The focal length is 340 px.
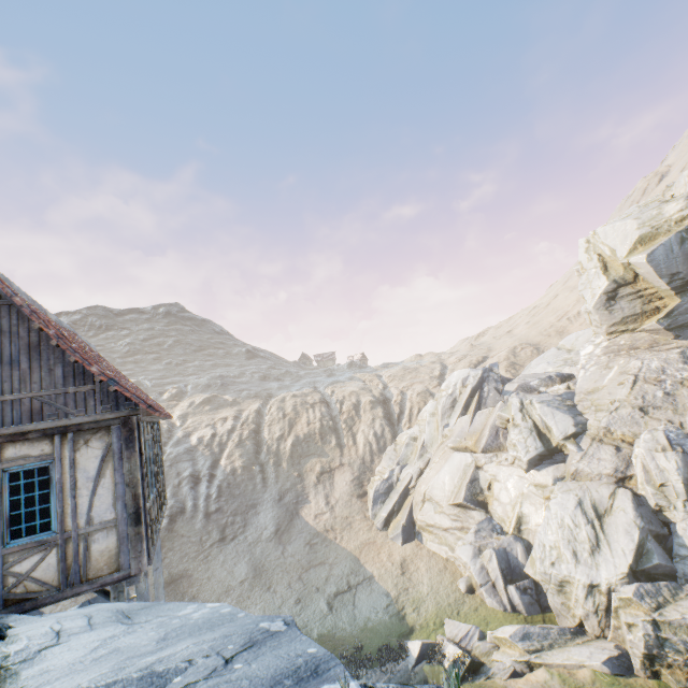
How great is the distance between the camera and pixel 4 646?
448 cm

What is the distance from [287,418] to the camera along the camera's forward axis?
44219mm

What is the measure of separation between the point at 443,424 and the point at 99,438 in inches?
1115

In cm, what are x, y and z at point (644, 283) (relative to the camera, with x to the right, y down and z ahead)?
(2001, -404, 2291)

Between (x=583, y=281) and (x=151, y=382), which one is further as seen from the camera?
(x=151, y=382)

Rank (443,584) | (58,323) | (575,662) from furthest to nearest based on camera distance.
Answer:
1. (443,584)
2. (575,662)
3. (58,323)

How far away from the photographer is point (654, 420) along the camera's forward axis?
18656 mm

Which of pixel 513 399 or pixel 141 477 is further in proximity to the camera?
pixel 513 399

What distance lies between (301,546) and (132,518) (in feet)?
72.0

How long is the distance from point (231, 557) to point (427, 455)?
17.4 meters

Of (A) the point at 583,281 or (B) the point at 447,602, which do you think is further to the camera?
(A) the point at 583,281

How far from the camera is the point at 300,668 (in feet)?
10.8

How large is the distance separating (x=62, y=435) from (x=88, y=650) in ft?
12.6

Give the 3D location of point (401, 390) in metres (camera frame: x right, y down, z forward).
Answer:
(8.06, 6.55, 48.19)

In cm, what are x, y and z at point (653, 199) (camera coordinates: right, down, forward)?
(2193, -1026, 2441)

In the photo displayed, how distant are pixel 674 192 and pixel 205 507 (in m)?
41.9

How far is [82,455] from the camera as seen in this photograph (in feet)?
21.8

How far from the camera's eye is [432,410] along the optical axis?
34.7 meters

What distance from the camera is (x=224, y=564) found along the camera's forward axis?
955 inches

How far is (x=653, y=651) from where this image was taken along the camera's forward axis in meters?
11.9

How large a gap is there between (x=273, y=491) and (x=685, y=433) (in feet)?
96.5

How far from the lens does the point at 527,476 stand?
21.7m

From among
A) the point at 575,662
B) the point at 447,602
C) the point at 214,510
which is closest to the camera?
the point at 575,662
